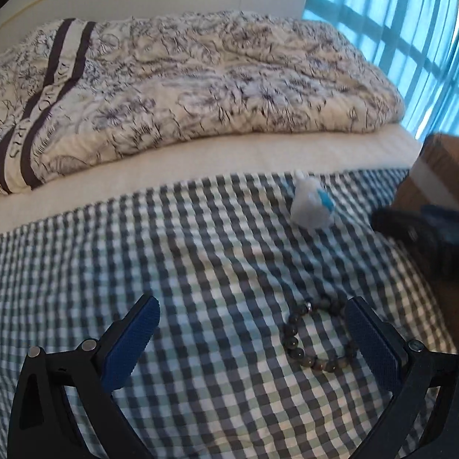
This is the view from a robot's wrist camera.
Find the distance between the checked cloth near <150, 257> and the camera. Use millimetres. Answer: 219 millimetres.
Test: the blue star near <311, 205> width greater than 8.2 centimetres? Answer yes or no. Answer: No.
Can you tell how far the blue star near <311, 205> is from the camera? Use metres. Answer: 0.230 metres.
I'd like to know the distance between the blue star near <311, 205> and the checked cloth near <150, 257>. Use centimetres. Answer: 17.7 centimetres.
